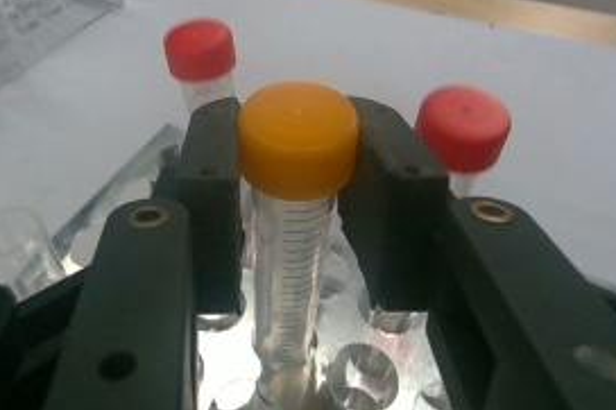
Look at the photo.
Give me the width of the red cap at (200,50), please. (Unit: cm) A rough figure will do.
2 cm.

